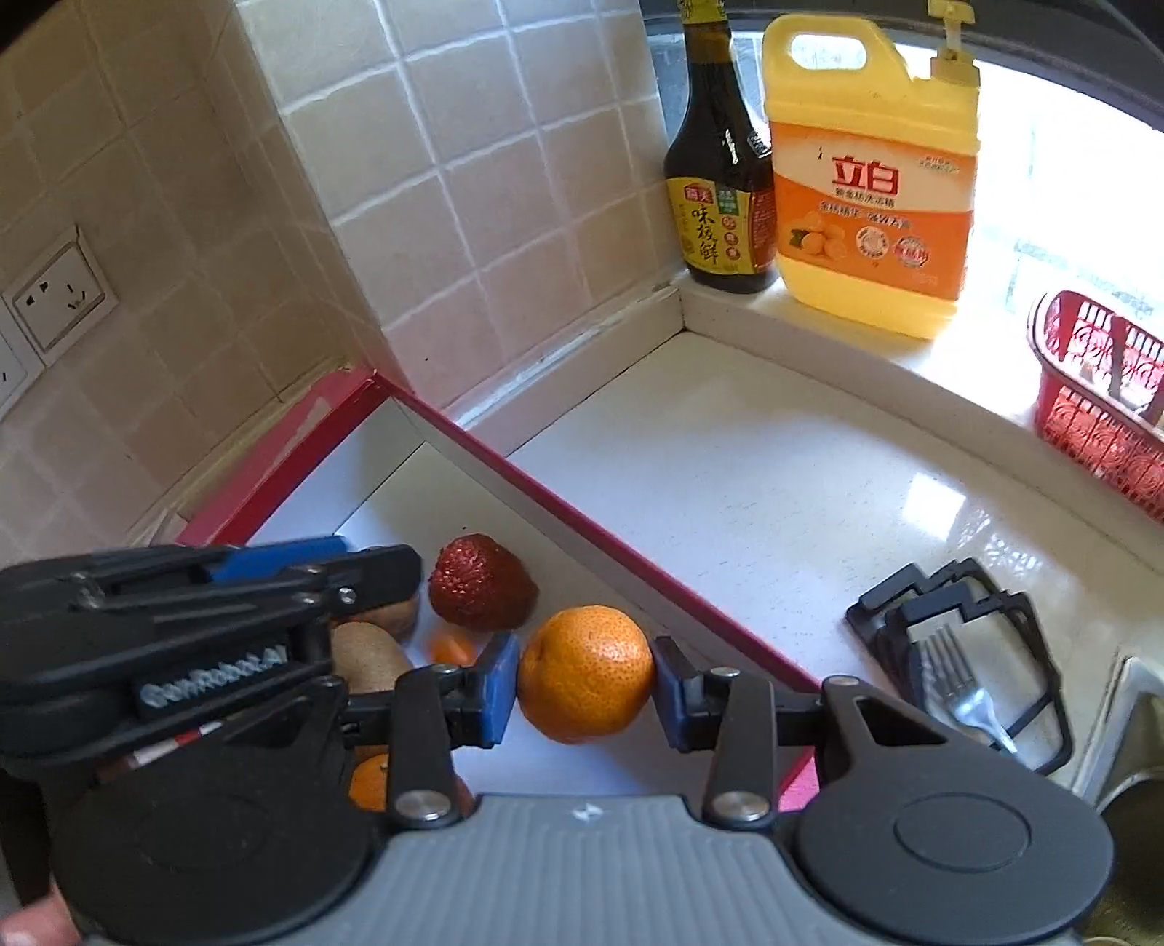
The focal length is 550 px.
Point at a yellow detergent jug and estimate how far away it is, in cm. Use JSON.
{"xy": [874, 149], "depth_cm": 22.5}
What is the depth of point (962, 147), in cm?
18.8
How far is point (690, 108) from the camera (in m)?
0.30
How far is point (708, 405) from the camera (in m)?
0.38
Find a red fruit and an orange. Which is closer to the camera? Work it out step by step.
Red fruit: at (479, 586), depth ≈ 23.5 cm
Orange: at (588, 665), depth ≈ 11.7 cm
Depths: 11.7 < 23.5
Closer to the camera: orange
